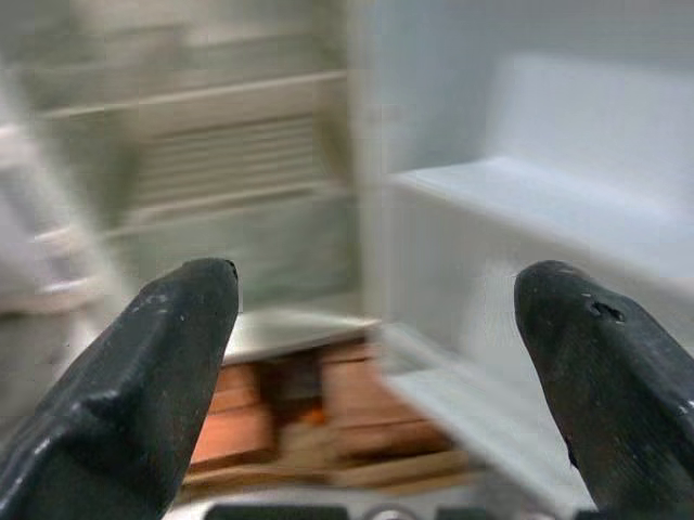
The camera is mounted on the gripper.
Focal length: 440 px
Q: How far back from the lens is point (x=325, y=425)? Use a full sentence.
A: Relative to the camera, point (x=325, y=425) sits at a depth of 86.8cm.
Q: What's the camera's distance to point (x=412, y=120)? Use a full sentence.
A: Point (x=412, y=120) sits 37.7cm from the camera.
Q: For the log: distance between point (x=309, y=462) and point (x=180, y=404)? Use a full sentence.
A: Measured in 3D, the distance from point (x=309, y=462) to point (x=180, y=404) is 83.6cm.
